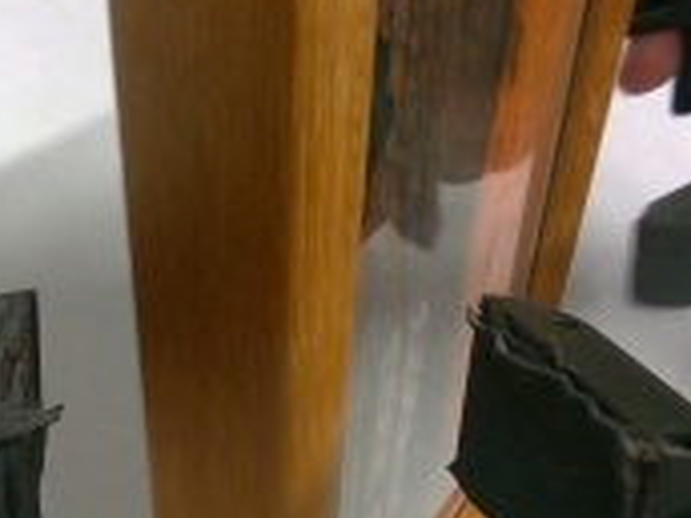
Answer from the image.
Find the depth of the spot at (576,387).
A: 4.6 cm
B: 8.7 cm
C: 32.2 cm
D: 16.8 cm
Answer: B
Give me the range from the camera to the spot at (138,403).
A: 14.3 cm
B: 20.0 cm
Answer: B
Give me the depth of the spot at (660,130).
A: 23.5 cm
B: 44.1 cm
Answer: B
